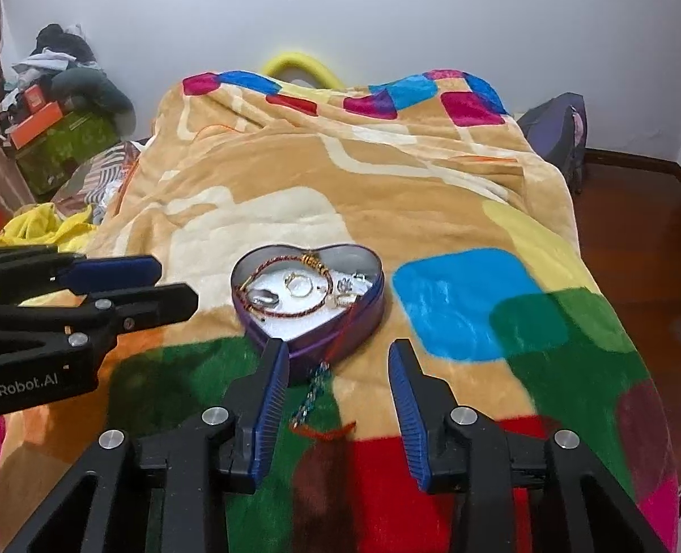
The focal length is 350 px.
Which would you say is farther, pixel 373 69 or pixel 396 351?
pixel 373 69

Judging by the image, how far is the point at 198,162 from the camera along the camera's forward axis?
15.88 inches

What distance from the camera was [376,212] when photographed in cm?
30.9

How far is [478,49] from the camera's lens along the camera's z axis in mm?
1091

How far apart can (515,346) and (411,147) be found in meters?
0.42

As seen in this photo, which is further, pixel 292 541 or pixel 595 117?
pixel 595 117

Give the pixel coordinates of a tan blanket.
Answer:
[402,184]

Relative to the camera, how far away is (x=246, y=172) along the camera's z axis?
36.0cm

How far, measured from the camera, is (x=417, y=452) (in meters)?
0.08

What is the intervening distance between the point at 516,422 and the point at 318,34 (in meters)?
1.44

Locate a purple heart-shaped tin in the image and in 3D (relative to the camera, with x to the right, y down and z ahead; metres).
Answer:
(368,311), at (0.017, 0.021, 0.206)

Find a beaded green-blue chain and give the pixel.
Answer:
[311, 394]

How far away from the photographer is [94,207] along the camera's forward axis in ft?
2.14

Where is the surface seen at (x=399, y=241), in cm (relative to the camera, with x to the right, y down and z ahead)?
(4.8, -2.8, 27.8)

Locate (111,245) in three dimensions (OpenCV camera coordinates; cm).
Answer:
(-24.6, -3.1, 32.0)

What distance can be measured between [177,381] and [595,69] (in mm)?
1732

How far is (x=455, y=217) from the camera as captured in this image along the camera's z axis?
0.29 metres

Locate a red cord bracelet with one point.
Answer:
(283, 311)

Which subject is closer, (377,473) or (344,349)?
(377,473)

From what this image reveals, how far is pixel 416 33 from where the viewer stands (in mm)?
1089

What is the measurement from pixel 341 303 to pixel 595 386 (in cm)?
17.2
